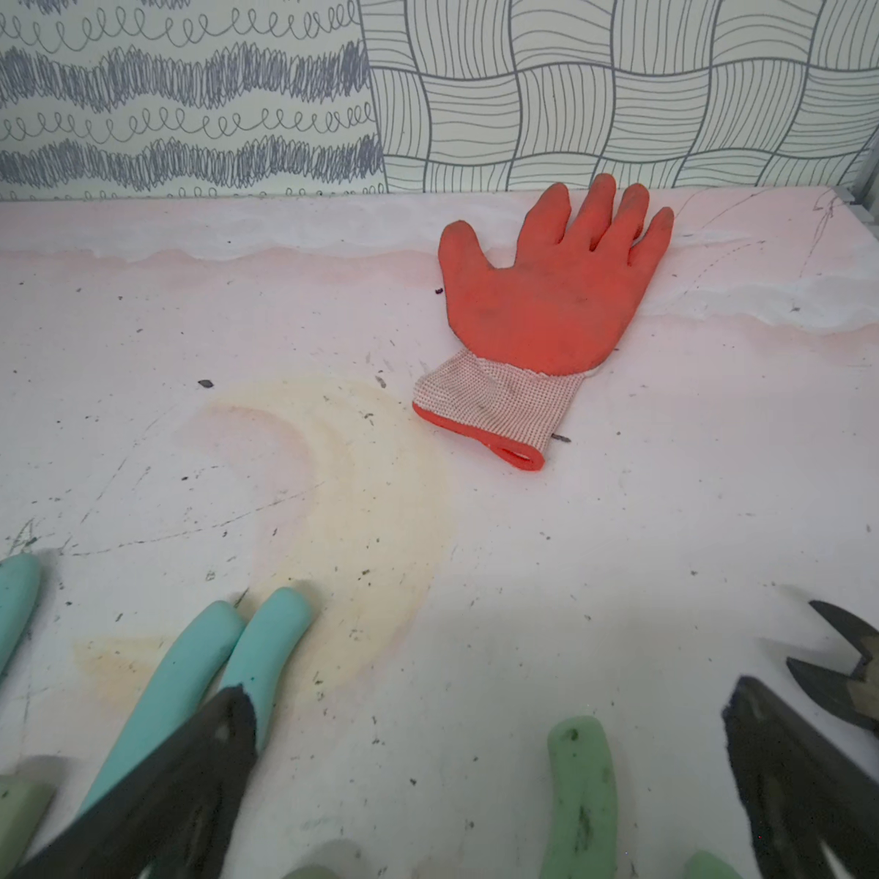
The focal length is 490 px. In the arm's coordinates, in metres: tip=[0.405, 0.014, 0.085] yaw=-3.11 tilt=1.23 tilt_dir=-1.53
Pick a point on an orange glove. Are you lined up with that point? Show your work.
Orange glove: pixel (539, 319)
Spot straight below the gripper: (485, 789)
Gap right in the picture ≈ 0.027 m
Gap up in the picture ≈ 0.178 m
Picture right, in the arm's axes = (cos(yaw), sin(yaw)) = (cos(-3.11), sin(-3.11)) = (-1.000, -0.032)
Picture up, in the arm's axes = (-sin(yaw), cos(yaw)) = (0.032, -1.000)
Move = gap right · picture right + gap up · picture up = 0.027 · (-1.000, -0.032) + 0.178 · (0.032, -1.000) = (-0.021, -0.179) m
Target = tip + move = (0.405, 0.014) + (-0.021, -0.179) = (0.384, -0.165) m
Length of the move = √((-0.021)² + (-0.179)²) = 0.180 m
Lined up (within 0.02 m)? 0.180 ≥ 0.02, so no
